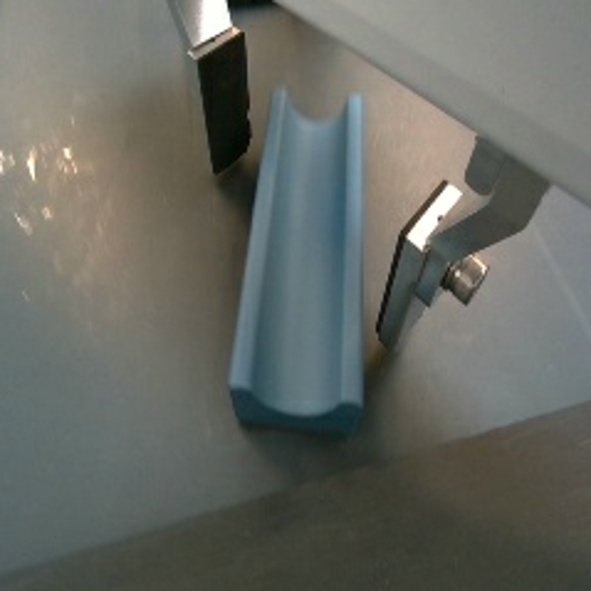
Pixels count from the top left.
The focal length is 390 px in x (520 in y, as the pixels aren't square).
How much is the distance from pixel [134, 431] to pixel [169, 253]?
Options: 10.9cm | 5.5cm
5.5cm
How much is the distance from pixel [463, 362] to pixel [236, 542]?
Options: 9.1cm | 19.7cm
9.1cm
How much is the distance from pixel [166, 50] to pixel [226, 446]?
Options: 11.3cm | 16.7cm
16.7cm
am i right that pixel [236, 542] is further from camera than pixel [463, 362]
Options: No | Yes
No
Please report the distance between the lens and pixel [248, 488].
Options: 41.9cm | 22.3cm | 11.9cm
11.9cm
